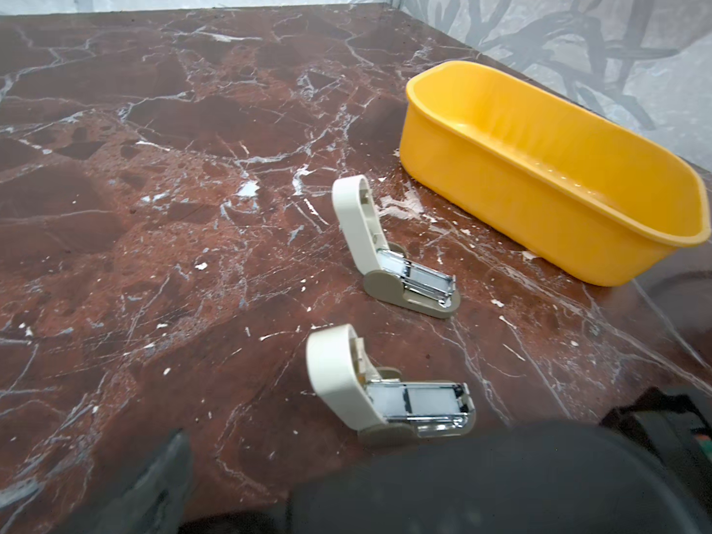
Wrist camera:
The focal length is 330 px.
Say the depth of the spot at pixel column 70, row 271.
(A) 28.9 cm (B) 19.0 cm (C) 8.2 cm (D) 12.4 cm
B
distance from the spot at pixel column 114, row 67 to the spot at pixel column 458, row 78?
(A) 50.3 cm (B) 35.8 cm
B
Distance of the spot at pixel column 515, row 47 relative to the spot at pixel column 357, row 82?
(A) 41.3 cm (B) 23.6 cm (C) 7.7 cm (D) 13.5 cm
A
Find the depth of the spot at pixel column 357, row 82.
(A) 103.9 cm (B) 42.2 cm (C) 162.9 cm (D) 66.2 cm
B
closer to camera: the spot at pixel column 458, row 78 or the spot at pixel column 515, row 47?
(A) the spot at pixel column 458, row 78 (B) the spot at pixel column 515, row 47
A
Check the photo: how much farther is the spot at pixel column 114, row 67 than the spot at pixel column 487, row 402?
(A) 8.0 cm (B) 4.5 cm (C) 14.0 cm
C
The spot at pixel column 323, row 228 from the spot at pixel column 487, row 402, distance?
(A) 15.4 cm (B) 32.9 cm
A
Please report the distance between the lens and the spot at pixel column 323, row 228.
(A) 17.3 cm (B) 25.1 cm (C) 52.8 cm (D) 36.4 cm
B
